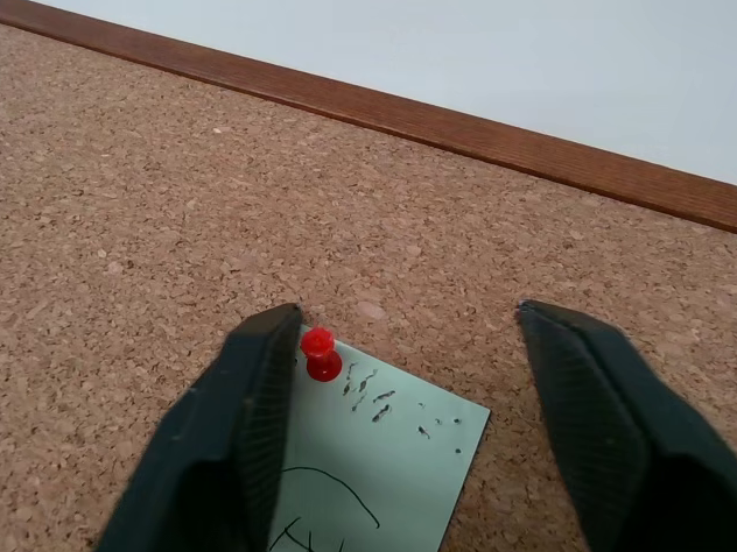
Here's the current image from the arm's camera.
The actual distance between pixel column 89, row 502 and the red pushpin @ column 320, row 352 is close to 5 cm.
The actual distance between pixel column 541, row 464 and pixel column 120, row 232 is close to 12 cm.
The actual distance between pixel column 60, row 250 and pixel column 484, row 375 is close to 11 cm.
